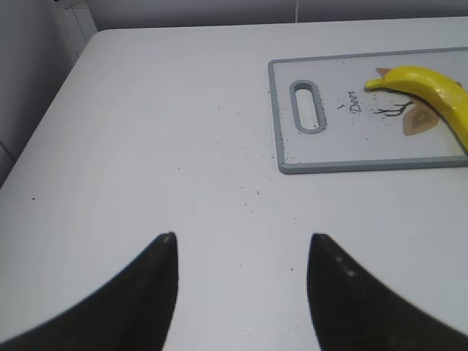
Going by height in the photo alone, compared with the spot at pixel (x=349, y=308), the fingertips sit higher.
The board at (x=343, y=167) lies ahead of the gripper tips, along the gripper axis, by 296 mm.
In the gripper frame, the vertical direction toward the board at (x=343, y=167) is down.
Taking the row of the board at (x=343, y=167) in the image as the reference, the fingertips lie below it.
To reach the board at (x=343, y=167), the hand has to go right.
